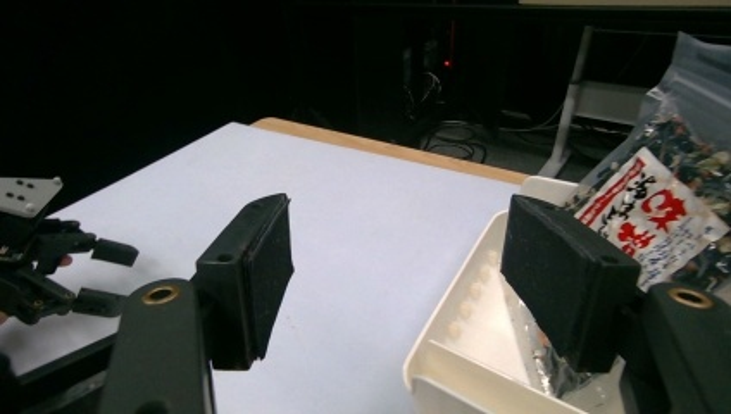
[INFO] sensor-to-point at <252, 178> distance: 58 centimeters.
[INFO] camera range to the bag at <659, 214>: 23 centimeters.
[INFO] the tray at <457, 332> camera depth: 32 centimeters.
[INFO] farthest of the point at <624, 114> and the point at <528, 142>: The point at <528, 142>.
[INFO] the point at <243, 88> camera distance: 149 centimeters.
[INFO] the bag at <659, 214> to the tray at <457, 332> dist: 17 centimeters.
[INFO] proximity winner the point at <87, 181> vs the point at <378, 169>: The point at <378, 169>.
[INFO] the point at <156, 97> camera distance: 118 centimeters.
